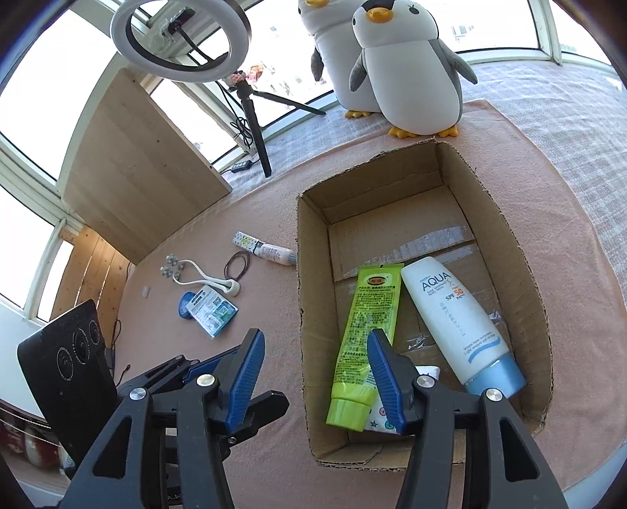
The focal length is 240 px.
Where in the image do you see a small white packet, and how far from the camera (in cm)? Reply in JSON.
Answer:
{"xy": [378, 419], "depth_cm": 15.1}

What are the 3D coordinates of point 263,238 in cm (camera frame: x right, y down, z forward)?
(-7.8, -5.1, 36.4)

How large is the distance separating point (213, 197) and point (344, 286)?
42.0 cm

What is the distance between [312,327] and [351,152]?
0.929 feet

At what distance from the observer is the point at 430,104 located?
0.727 feet

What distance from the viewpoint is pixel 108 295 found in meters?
0.66

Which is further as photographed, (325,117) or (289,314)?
(325,117)

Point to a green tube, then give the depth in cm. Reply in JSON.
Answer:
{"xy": [359, 327], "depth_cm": 19.3}

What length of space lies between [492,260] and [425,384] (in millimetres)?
158

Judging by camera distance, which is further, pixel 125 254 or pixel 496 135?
pixel 125 254

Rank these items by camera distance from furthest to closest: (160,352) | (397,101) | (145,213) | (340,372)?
1. (145,213)
2. (160,352)
3. (397,101)
4. (340,372)

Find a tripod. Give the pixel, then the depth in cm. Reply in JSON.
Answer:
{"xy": [246, 98], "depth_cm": 35.5}

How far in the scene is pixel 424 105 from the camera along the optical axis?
226 millimetres

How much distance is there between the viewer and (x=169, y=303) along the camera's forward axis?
453 millimetres

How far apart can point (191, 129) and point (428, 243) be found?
60.1 centimetres

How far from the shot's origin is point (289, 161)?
43.0 centimetres

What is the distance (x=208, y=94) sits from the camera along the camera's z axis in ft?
1.26

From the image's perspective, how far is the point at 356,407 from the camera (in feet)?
0.47

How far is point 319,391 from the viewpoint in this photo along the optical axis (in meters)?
0.17

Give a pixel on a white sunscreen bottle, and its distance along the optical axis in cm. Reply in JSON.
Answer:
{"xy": [451, 317], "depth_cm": 15.7}

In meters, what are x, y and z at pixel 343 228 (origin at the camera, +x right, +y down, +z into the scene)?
(0.034, -0.052, 0.283)
